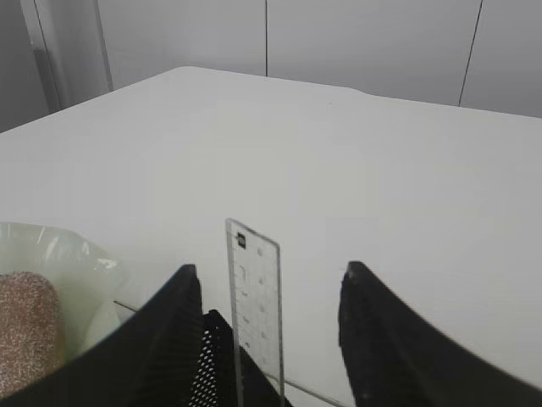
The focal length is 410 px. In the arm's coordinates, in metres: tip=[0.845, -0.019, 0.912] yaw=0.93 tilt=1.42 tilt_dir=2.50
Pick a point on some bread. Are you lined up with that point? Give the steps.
Bread: at (30, 318)
Going straight down, the gripper lands at: (267, 340)
Gap right in the image ~ -0.130 m
Gap up in the image ~ 0.070 m
Image right, in the arm's axes = (cos(yaw), sin(yaw)) = (cos(0.93), sin(0.93)) = (0.598, 0.802)
Image up, in the arm's axes = (-sin(yaw), cos(yaw)) = (-0.802, 0.598)
Move = gap right * image right + gap up * image up = -0.130 * (0.598, 0.802) + 0.070 * (-0.802, 0.598) = (-0.134, -0.062) m
New position = tip + move = (0.845, -0.019) + (-0.134, -0.062) = (0.711, -0.081) m
Distance to move = sqrt((-0.134)**2 + (-0.062)**2) = 0.148 m
Lined up (within 0.02 m)? 0.148 >= 0.02, so no
